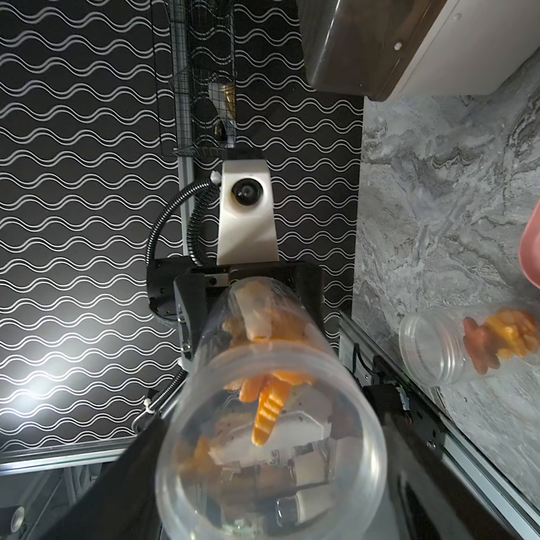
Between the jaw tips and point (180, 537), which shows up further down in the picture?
Point (180, 537).
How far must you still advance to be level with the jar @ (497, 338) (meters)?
0.157
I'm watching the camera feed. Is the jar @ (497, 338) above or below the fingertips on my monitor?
Above.
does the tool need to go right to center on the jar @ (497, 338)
Yes.
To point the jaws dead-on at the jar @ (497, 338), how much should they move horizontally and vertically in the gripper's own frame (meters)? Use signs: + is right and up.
(0.198, -0.092)
